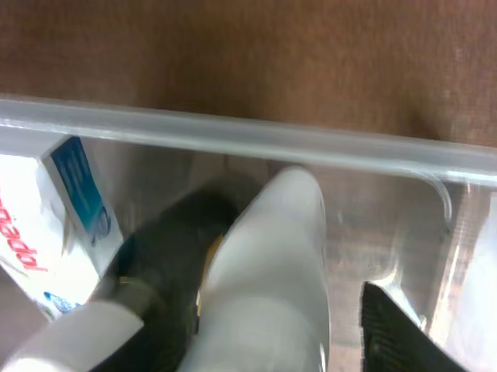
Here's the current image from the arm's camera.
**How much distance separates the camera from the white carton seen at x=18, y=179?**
Approx. 10.7cm.

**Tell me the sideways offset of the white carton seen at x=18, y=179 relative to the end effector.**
Left: 7.9cm.

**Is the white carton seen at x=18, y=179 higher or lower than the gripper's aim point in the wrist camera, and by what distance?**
Up: 2.8cm.

